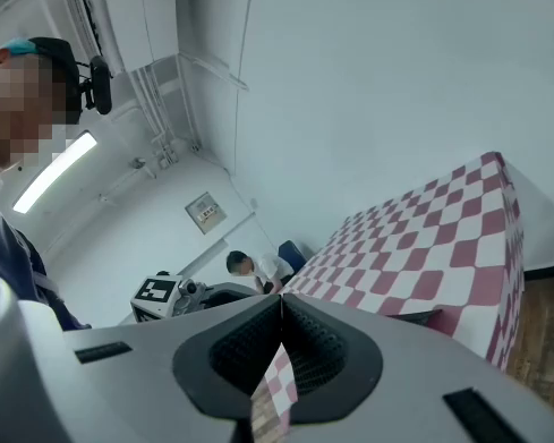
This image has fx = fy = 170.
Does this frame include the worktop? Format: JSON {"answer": true}
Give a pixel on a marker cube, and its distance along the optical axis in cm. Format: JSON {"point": [158, 289], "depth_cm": 21.9}
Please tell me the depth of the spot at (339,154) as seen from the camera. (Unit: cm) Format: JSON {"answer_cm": 93.7}
